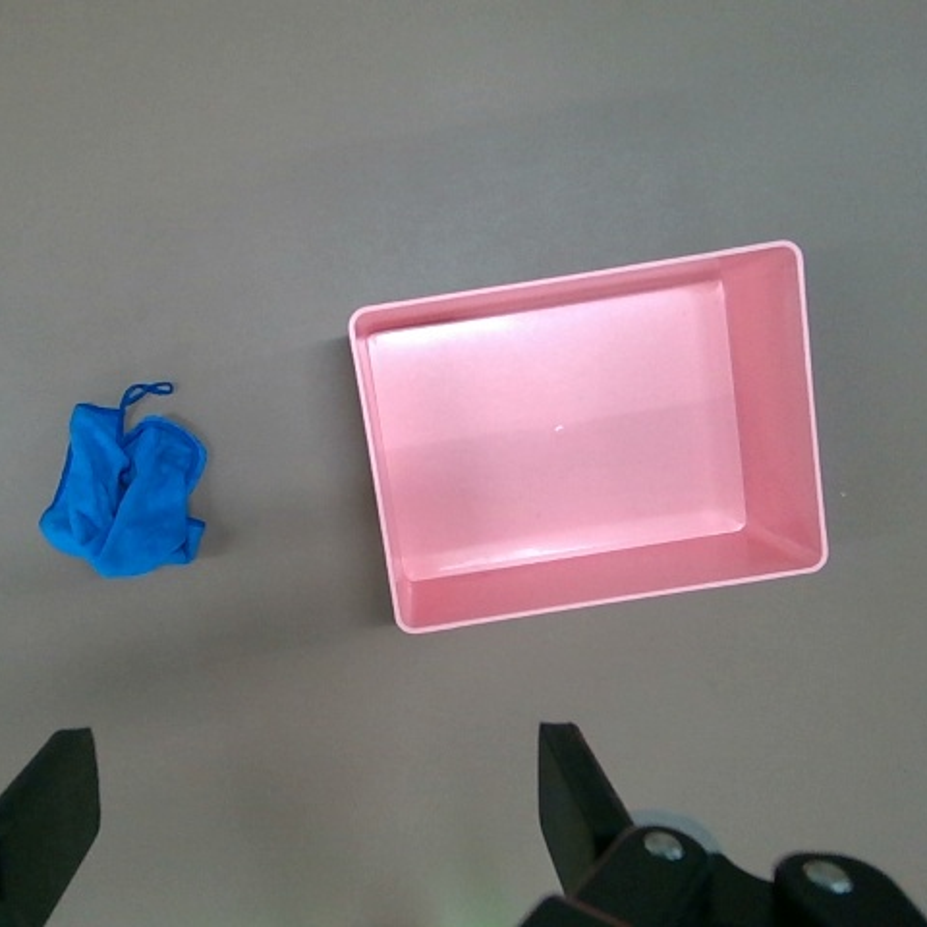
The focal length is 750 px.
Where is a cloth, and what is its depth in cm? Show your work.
Position in the image: (116, 512)
Edges: (121, 576), (126, 391)
Apparent size = √((126 − 121)² + (576 − 391)²) = 185 px
Physical size ≈ 15.6 cm
Depth = focal length × physical size ÷ apparent size = 750 × 15.6 ÷ 185 = 63.2 cm
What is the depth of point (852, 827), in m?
0.674
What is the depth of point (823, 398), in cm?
62.3
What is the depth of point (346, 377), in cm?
62.8
